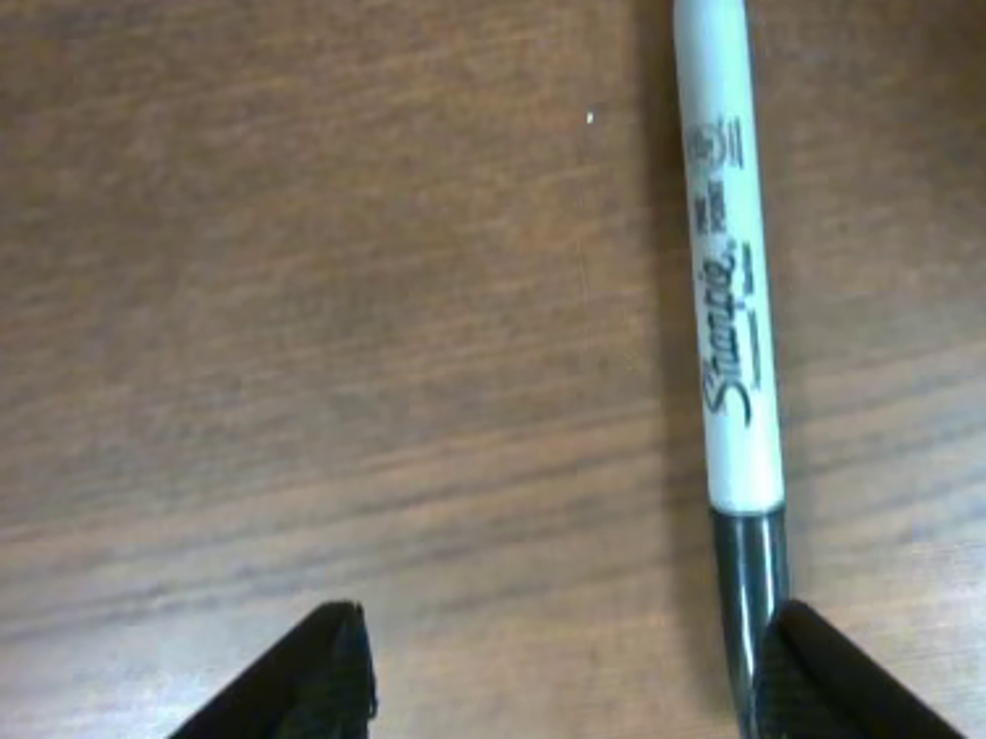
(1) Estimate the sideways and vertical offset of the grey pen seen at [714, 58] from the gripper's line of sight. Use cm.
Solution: right: 2.1cm; up: 5.5cm
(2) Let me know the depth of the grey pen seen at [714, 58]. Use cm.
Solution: approx. 12.7cm
